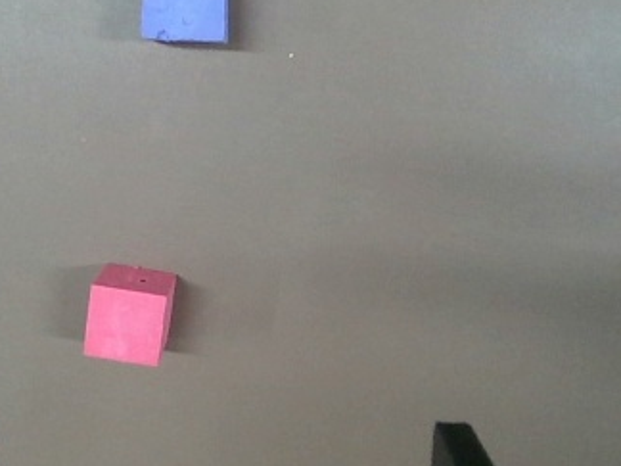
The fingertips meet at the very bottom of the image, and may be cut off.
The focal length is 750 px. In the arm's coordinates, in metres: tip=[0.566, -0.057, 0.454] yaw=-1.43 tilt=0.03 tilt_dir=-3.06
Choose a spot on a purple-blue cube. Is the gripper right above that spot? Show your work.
Purple-blue cube: pixel (188, 0)
Spot straight below the gripper: (250, 190)
Error right in the image: about -0.041 m
Error up in the image: about 0.148 m
Image right, in the arm's axes = (cos(yaw), sin(yaw)) = (cos(-1.43), sin(-1.43)) = (0.140, -0.990)
Image up, in the arm's axes = (-sin(yaw), cos(yaw)) = (0.990, 0.140)
Move = error right * image right + error up * image up = -0.041 * (0.140, -0.990) + 0.148 * (0.990, 0.140) = (0.141, 0.061) m
Target = tip + move = (0.566, -0.057) + (0.141, 0.061) = (0.707, 0.004) m
Length of the move = sqrt(0.141^2 + 0.061^2) = 0.154 m
Lined up (within 0.02 m)? 0.154 >= 0.02, so no
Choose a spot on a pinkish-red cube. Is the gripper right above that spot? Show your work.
Pinkish-red cube: pixel (131, 315)
Spot straight below the gripper: (250, 190)
Error right in the image: about -0.094 m
Error up in the image: about -0.090 m
Image right, in the arm's axes = (cos(yaw), sin(yaw)) = (cos(-1.43), sin(-1.43)) = (0.140, -0.990)
Image up, in the arm's axes = (-sin(yaw), cos(yaw)) = (0.990, 0.140)
Move = error right * image right + error up * image up = -0.094 * (0.140, -0.990) + (-0.090) * (0.990, 0.140) = (-0.102, 0.080) m
Target = tip + move = (0.566, -0.057) + (-0.102, 0.080) = (0.464, 0.023) m
Length of the move = sqrt((-0.102)^2 + 0.080^2) = 0.130 m
Lined up (within 0.02 m)? 0.130 >= 0.02, so no
